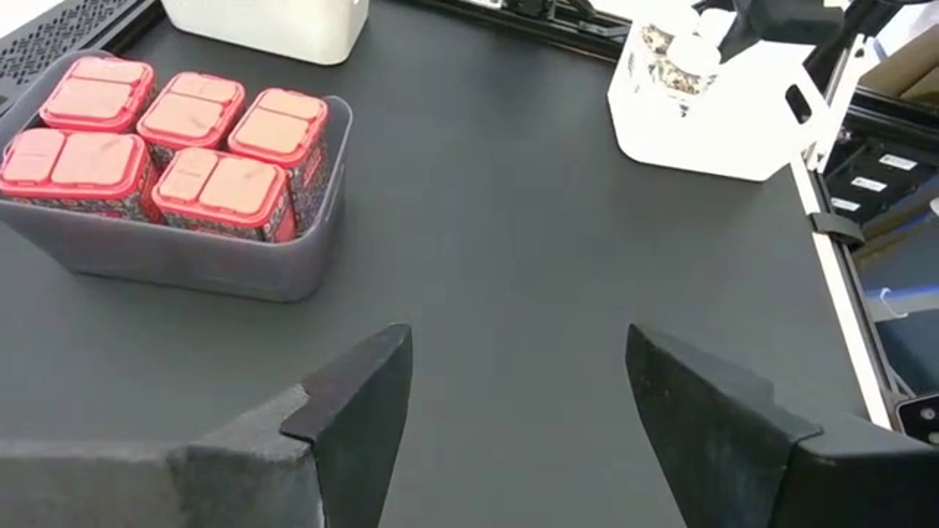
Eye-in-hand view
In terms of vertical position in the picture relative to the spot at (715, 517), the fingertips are further up.
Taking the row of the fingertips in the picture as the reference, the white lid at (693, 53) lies above it.
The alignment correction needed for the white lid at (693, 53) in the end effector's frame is 18.8 cm right and 9.3 cm up.
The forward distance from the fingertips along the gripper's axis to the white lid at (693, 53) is 37.4 cm.
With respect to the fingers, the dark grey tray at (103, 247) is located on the left.
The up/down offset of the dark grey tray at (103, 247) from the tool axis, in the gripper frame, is 2.9 cm down.
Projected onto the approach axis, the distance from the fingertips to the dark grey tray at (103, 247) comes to 17.5 cm.
